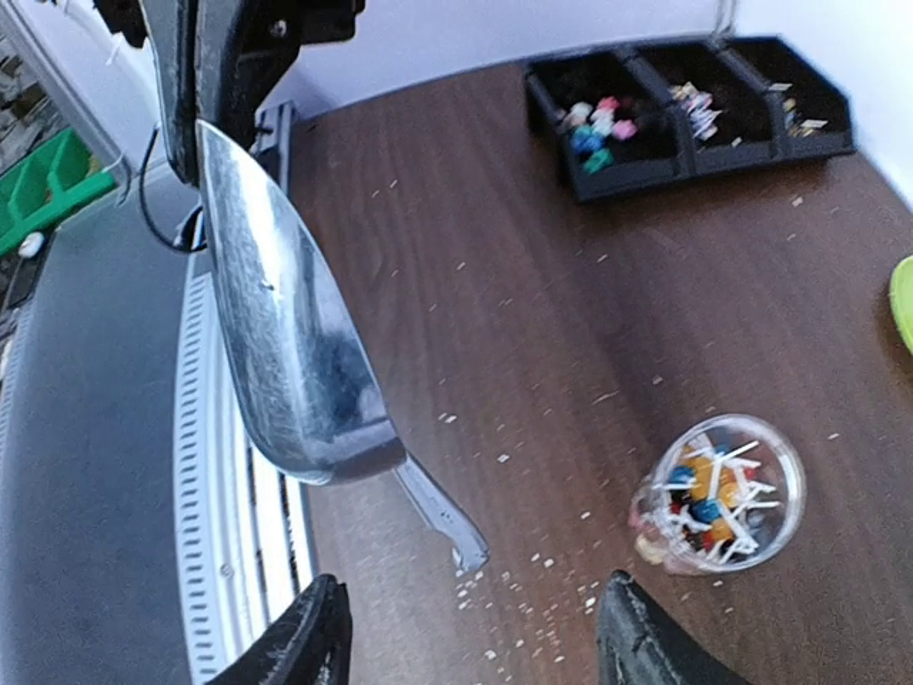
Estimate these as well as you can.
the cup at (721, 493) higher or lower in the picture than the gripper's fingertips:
higher
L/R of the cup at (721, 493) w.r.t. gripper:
right
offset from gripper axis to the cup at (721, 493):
right by 0.152 metres / down by 0.098 metres
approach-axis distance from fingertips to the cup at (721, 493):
0.132 metres
